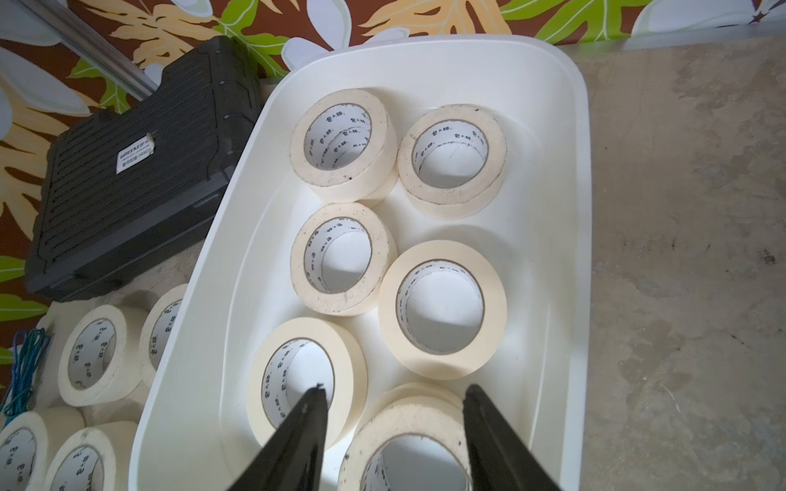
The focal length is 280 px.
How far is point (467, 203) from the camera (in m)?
0.277
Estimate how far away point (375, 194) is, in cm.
31.6
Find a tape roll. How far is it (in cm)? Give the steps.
Location: (465, 346)
Opposite edges: (378, 309), (506, 309)
Size in pixels = 506 − 378 = 128 px
Physical size ≈ 11.4 cm
Depth = focal length × physical size / size in pixels = 280 × 11.4 / 128 = 24.9 cm
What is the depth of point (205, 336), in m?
0.278
